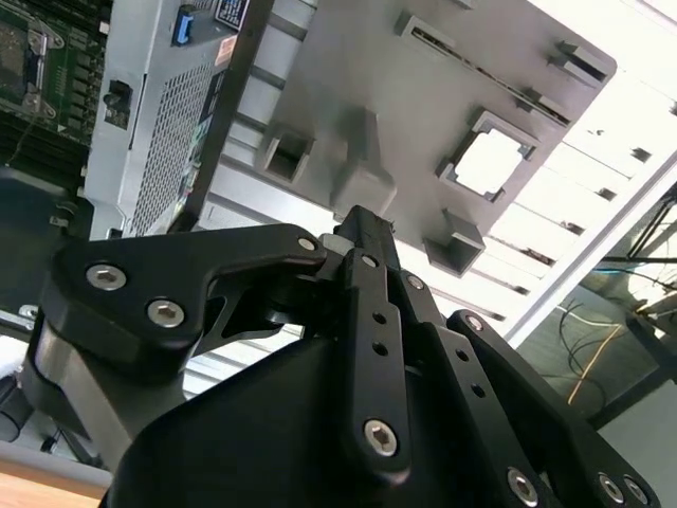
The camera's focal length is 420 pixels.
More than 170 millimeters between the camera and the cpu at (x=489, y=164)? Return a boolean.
True
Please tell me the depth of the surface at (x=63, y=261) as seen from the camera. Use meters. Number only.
0.071
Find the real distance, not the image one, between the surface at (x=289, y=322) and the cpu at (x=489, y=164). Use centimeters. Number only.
27.6
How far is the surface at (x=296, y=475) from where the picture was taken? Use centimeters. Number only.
5.9
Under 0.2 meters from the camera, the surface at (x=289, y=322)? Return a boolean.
True
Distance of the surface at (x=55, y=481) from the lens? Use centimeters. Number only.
92.5
